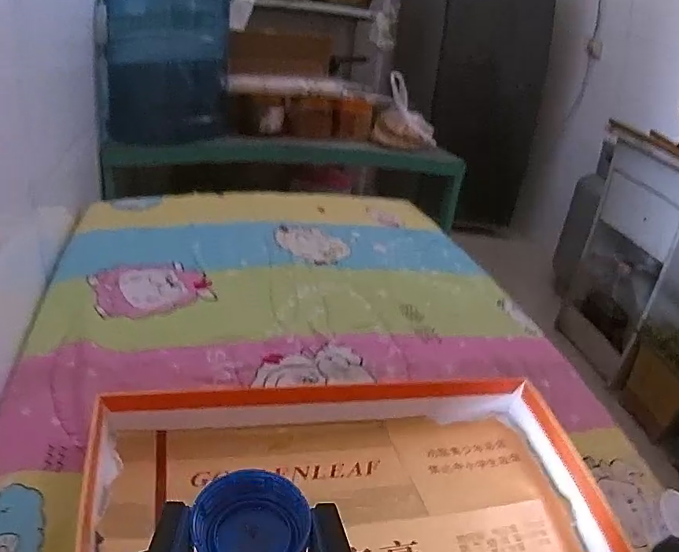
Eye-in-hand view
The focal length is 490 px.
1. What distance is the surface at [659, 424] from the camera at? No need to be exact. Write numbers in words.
forty-five inches
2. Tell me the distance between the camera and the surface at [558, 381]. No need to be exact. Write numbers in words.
sixteen inches
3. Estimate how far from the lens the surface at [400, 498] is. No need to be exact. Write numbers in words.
ten inches
